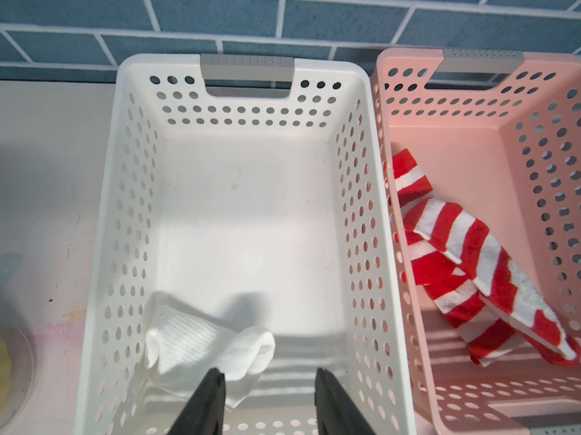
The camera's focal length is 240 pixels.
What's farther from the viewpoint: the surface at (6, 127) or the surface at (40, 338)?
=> surface at (6, 127)
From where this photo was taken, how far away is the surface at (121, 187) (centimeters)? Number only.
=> 18.0
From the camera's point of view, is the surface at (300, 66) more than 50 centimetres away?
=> no
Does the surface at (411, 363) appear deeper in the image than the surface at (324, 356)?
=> no
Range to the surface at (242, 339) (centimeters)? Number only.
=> 20.0
